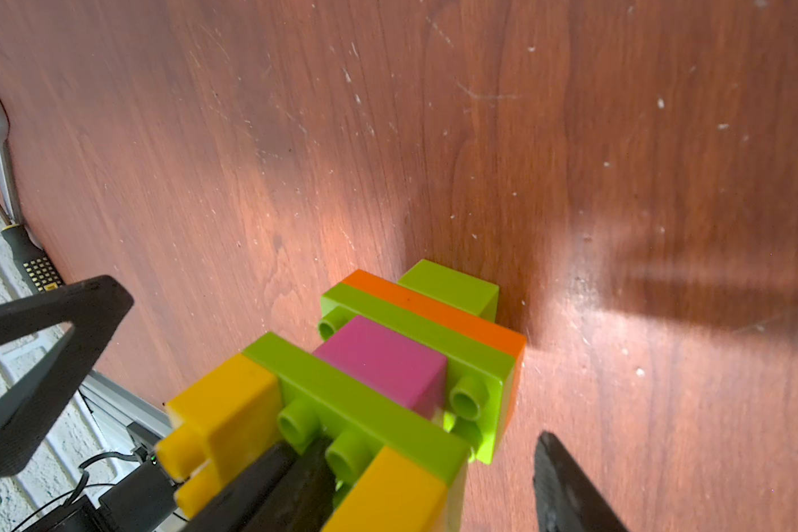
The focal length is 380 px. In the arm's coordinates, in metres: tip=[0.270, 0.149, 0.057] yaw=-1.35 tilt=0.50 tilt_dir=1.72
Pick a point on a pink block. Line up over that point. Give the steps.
Pink block: pixel (398, 366)
Spot straight below the gripper: (462, 420)
Offset right in the picture ≈ -0.014 m
Offset up in the picture ≈ 0.019 m
Picture right, in the arm's axes = (cos(yaw), sin(yaw)) = (cos(-1.35), sin(-1.35)) = (0.219, -0.976)
Picture up, in the arm's axes = (-sin(yaw), cos(yaw)) = (0.976, 0.219)
Move = offset right × picture right + offset up × picture up = -0.014 × (0.219, -0.976) + 0.019 × (0.976, 0.219) = (0.015, 0.018) m
New position = tip + move = (0.270, 0.149) + (0.015, 0.018) = (0.285, 0.167) m
Distance to move = √(0.015² + 0.018²) = 0.023 m
Already lined up (within 0.02 m)? 0.023 ≥ 0.02, so no
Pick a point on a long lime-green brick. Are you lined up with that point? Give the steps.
Long lime-green brick: pixel (349, 406)
Spot straight below the gripper: (462, 420)
Offset right in the picture ≈ -0.015 m
Offset up in the picture ≈ 0.021 m
Picture right, in the arm's axes = (cos(yaw), sin(yaw)) = (cos(-1.35), sin(-1.35)) = (0.219, -0.976)
Picture up, in the arm's axes = (-sin(yaw), cos(yaw)) = (0.976, 0.219)
Move = offset right × picture right + offset up × picture up = -0.015 × (0.219, -0.976) + 0.021 × (0.976, 0.219) = (0.017, 0.019) m
New position = tip + move = (0.270, 0.149) + (0.017, 0.019) = (0.287, 0.168) m
Distance to move = √(0.017² + 0.019²) = 0.025 m
Lined up (within 0.02 m)? 0.025 ≥ 0.02, so no
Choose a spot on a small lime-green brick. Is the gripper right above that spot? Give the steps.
Small lime-green brick: pixel (436, 281)
Spot straight below the gripper: (462, 420)
Offset right in the picture ≈ -0.024 m
Offset up in the picture ≈ 0.019 m
Picture right, in the arm's axes = (cos(yaw), sin(yaw)) = (cos(-1.35), sin(-1.35)) = (0.219, -0.976)
Picture up, in the arm's axes = (-sin(yaw), cos(yaw)) = (0.976, 0.219)
Move = offset right × picture right + offset up × picture up = -0.024 × (0.219, -0.976) + 0.019 × (0.976, 0.219) = (0.013, 0.028) m
New position = tip + move = (0.270, 0.149) + (0.013, 0.028) = (0.283, 0.177) m
Distance to move = √(0.013² + 0.028²) = 0.031 m
Lined up (within 0.02 m)? 0.031 ≥ 0.02, so no
